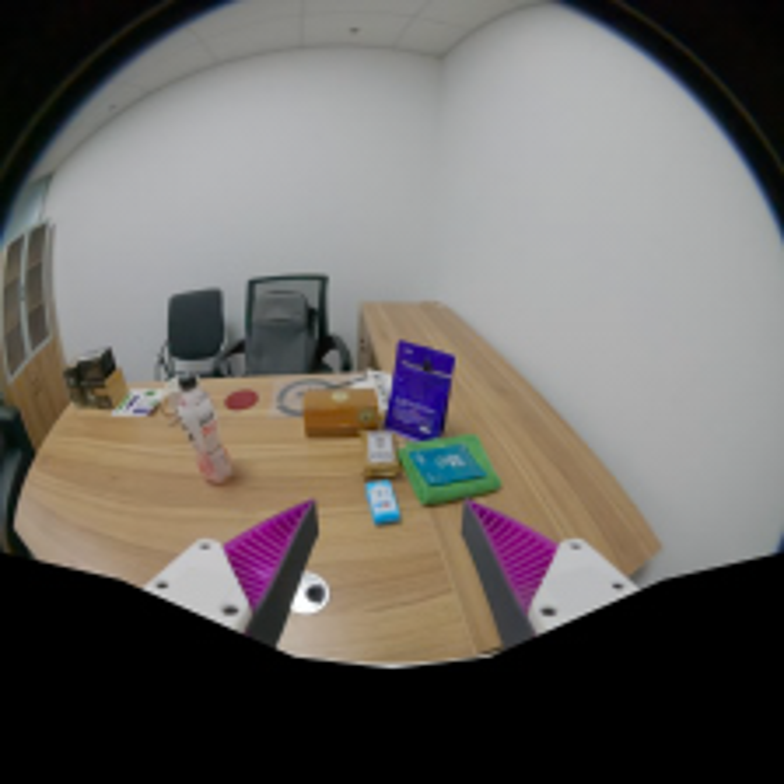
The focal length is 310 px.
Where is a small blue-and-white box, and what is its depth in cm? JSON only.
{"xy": [386, 502], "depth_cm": 46.6}
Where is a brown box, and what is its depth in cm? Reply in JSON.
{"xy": [337, 411], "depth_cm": 59.5}
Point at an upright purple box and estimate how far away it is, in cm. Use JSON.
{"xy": [425, 386], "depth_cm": 59.8}
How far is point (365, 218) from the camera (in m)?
1.606
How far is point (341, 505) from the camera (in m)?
0.477
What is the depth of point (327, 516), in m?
0.456
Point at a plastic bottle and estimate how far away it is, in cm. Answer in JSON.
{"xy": [204, 435], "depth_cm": 41.9}
